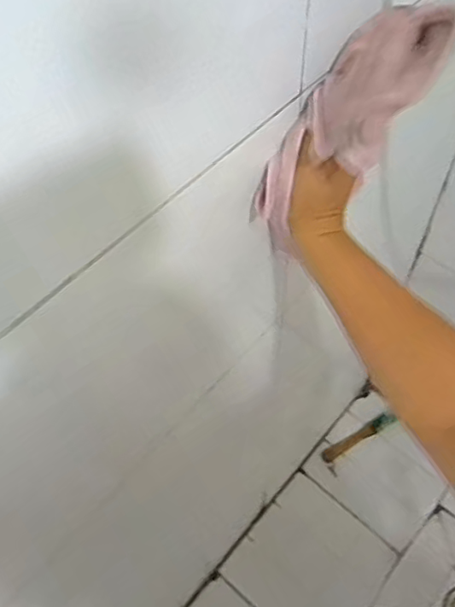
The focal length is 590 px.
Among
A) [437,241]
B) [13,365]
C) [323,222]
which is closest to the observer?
[323,222]

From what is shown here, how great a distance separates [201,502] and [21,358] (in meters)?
0.512

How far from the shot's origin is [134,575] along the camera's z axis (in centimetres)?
126.8

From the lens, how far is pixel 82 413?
1.308 m

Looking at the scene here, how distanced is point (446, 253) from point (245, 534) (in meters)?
0.765

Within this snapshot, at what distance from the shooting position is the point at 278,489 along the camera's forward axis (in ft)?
4.594

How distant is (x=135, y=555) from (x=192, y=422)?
1.007ft

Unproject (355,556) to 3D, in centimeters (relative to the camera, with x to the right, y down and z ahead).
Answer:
(28.9, 56.8, 133.4)

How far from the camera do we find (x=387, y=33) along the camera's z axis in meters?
0.404

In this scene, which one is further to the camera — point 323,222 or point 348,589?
point 348,589

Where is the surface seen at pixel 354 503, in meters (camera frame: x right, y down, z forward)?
(0.301, 0.470, 1.395)

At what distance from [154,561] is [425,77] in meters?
1.174

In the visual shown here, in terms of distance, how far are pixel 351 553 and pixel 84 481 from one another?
2.023ft

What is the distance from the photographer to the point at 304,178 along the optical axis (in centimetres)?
45.3

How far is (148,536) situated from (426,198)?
909 mm

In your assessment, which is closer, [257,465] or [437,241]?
[437,241]

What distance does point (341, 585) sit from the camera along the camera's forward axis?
1.304m

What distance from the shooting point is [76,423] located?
51.11 inches

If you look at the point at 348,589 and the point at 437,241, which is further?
the point at 348,589

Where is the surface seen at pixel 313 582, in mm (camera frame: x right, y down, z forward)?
(191, 614, 1309)

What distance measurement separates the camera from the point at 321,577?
131.3 cm

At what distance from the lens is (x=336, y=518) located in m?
1.377

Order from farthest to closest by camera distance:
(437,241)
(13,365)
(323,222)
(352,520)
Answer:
(352,520) → (13,365) → (437,241) → (323,222)
